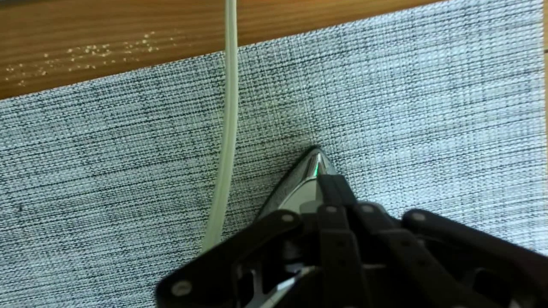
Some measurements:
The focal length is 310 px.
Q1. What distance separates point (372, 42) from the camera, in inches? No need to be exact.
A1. Roughly 8 in.

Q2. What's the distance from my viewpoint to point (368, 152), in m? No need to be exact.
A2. I'd say 0.23 m.

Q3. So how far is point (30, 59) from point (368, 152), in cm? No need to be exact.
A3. Straight line: 24 cm.

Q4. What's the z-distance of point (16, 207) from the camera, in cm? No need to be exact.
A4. That's 23 cm.

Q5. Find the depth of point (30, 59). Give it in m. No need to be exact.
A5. The camera is 0.21 m from point (30, 59).

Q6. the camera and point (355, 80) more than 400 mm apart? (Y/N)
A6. N

